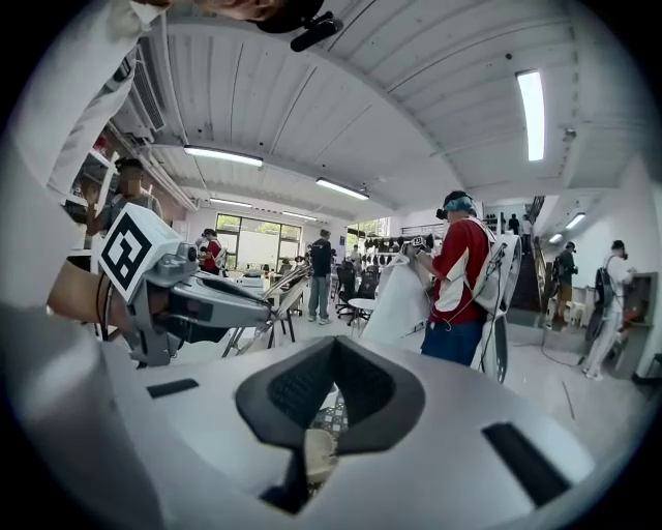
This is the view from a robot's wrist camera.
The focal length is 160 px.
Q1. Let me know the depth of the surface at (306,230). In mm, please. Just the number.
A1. 4596

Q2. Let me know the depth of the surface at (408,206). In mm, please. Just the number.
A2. 3712

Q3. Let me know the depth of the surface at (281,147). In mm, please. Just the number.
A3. 2089

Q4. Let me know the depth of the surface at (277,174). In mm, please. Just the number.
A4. 2951

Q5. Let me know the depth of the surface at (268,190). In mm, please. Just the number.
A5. 3797

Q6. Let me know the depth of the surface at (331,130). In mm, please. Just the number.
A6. 1728

